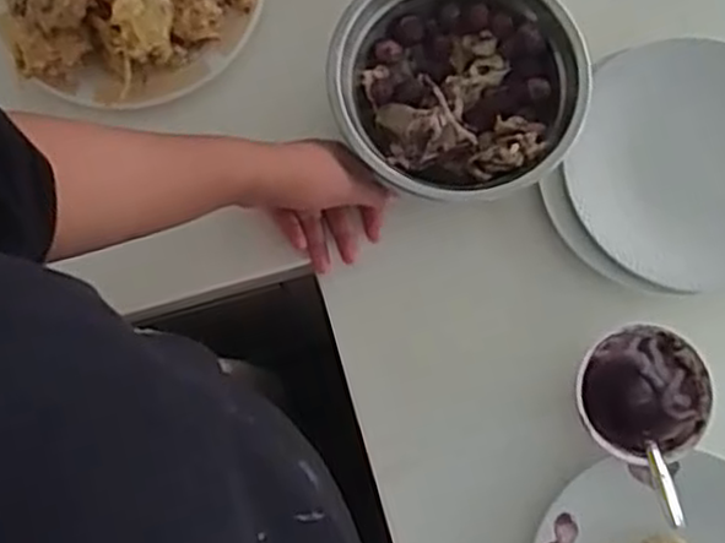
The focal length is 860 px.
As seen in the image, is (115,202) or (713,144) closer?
(115,202)

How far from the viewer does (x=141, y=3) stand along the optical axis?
654 mm

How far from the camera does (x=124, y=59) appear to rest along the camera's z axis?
0.67 m

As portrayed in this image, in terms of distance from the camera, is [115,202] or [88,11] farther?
[88,11]

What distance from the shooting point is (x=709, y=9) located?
2.592 feet

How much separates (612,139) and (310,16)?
27.3 centimetres

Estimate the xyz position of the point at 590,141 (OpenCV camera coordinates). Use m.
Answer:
(0.185, -0.106, 0.698)

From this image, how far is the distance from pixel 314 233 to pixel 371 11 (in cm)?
17.8

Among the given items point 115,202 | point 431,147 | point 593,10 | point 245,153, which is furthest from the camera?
point 593,10

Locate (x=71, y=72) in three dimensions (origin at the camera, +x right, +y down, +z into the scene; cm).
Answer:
(-23.0, -15.7, 68.7)

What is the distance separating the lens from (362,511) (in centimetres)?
151.0

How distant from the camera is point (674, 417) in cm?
64.7

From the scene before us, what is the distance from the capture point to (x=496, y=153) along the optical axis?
65.8 cm

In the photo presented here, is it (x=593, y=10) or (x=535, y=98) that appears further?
(x=593, y=10)

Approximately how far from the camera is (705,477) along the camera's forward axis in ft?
2.13

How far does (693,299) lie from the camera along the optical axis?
0.67 metres

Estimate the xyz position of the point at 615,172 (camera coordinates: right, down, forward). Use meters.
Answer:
(0.205, -0.081, 0.698)

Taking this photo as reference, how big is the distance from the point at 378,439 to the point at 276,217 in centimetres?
19.2

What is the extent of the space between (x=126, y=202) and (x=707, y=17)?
0.56 meters

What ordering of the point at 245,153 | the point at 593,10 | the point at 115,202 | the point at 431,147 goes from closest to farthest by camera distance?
1. the point at 115,202
2. the point at 245,153
3. the point at 431,147
4. the point at 593,10

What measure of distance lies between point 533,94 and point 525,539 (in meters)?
0.35

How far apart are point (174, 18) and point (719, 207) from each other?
46.0 cm

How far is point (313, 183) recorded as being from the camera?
24.65 inches
